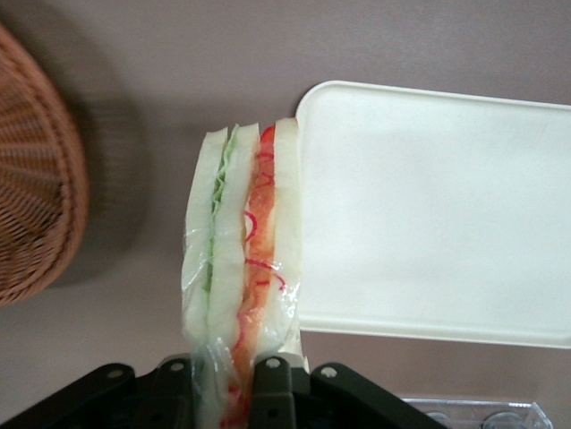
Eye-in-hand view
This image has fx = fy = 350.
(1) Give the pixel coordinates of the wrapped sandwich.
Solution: (238, 267)
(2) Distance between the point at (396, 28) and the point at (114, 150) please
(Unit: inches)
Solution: 11.0 inches.
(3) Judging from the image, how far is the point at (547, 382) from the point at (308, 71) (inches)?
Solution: 19.0 inches.
